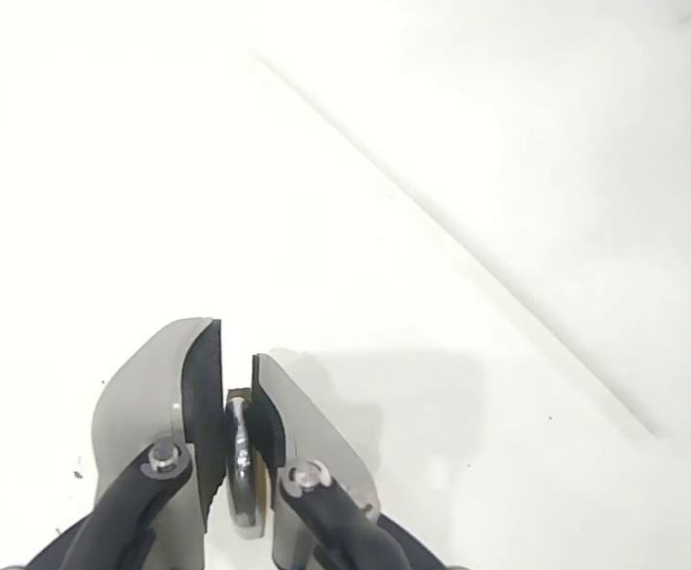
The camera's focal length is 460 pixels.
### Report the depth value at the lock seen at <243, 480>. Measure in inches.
4.0

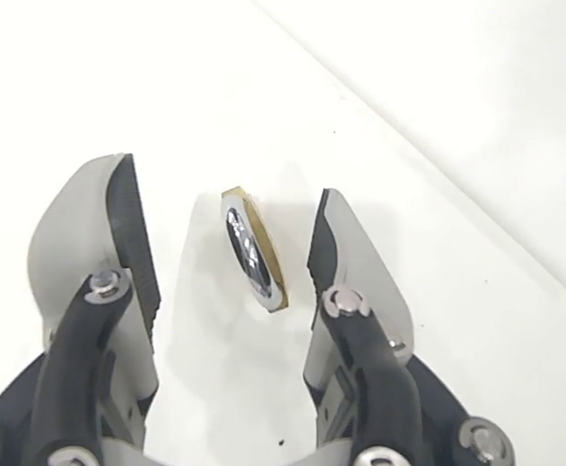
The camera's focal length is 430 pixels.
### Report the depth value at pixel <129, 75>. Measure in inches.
7.0

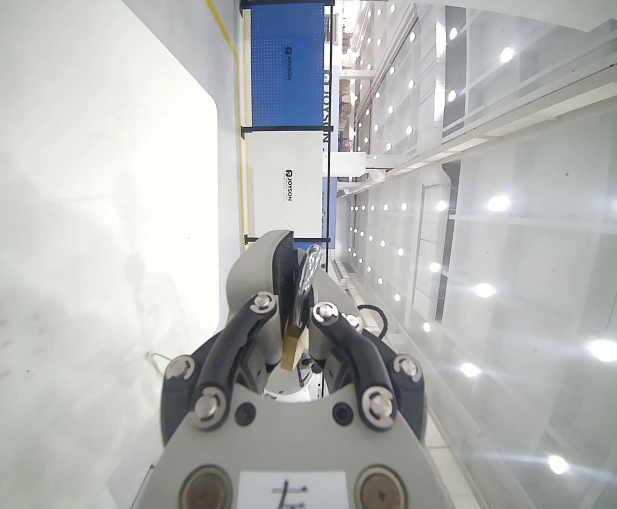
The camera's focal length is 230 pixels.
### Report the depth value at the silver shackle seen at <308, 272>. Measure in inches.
4.5

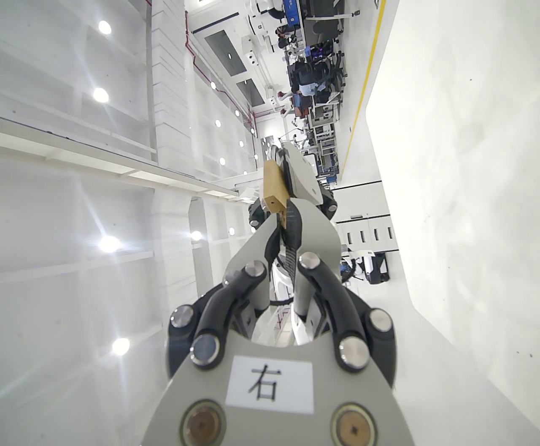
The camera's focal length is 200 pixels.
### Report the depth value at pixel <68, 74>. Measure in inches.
90.9

